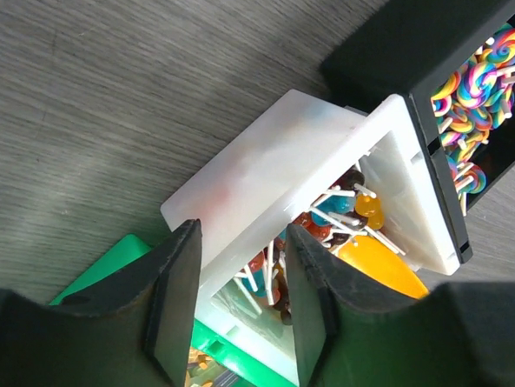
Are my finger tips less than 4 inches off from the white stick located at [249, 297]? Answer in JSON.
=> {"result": true}
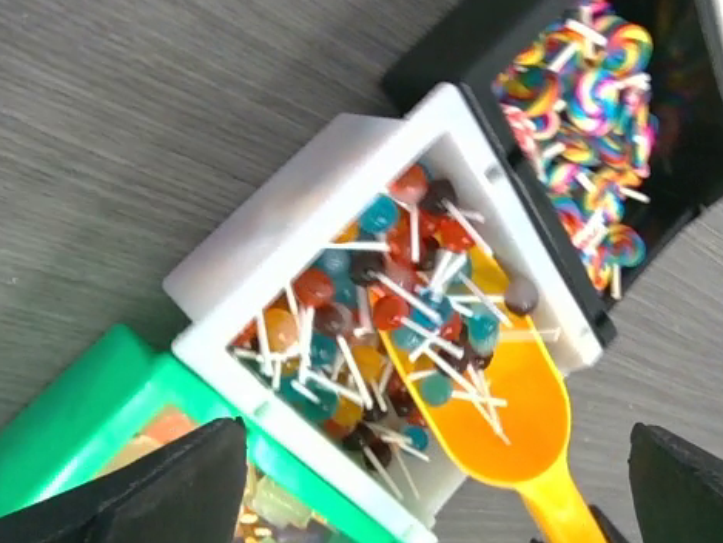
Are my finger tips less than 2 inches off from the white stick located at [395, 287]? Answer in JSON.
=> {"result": false}
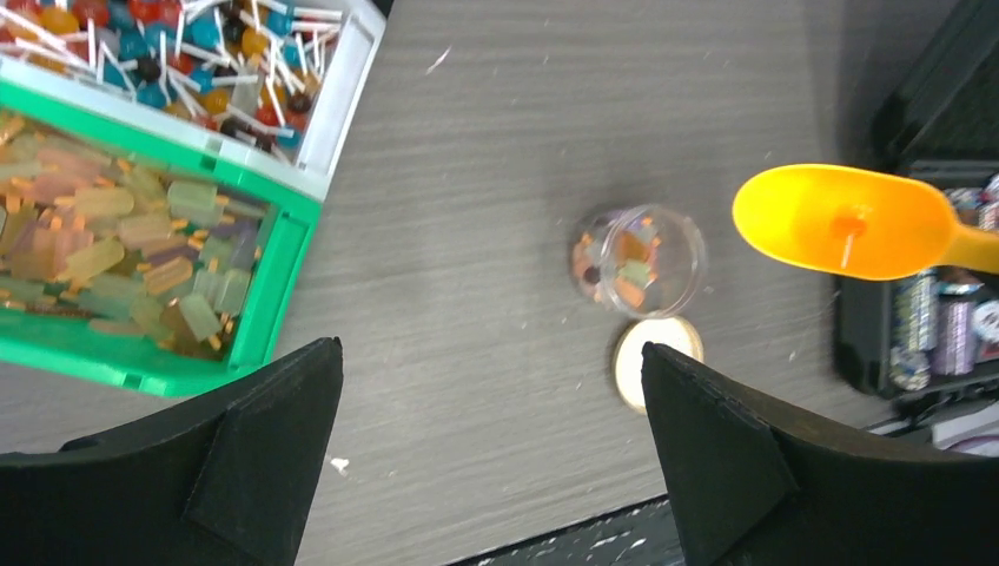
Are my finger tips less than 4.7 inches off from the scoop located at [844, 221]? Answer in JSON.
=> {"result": false}
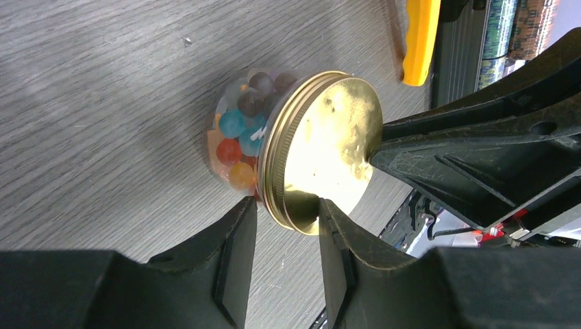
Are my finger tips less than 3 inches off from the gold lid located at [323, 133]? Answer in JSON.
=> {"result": true}
